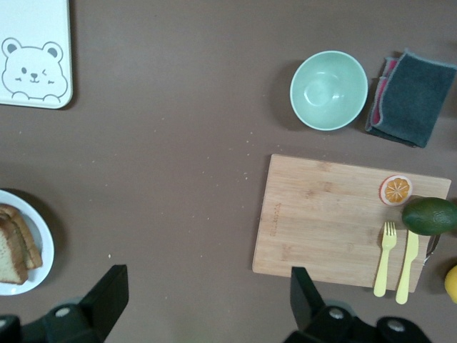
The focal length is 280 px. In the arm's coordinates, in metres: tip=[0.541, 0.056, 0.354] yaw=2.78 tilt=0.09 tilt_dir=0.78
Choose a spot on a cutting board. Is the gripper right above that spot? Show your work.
Cutting board: pixel (324, 216)
Spot straight below the gripper: (229, 167)
Error right in the image: about 0.176 m
Error up in the image: about -0.090 m
Image right, in the arm's axes = (cos(yaw), sin(yaw)) = (cos(2.78), sin(2.78)) = (-0.935, 0.354)
Image up, in the arm's axes = (-sin(yaw), cos(yaw)) = (-0.354, -0.935)
Move = error right * image right + error up * image up = 0.176 * (-0.935, 0.354) + (-0.090) * (-0.354, -0.935) = (-0.133, 0.146) m
New position = tip + move = (0.541, 0.056) + (-0.133, 0.146) = (0.408, 0.202) m
Length of the move = sqrt((-0.133)^2 + 0.146^2) = 0.197 m
Lined up (within 0.02 m)? 0.197 >= 0.02, so no
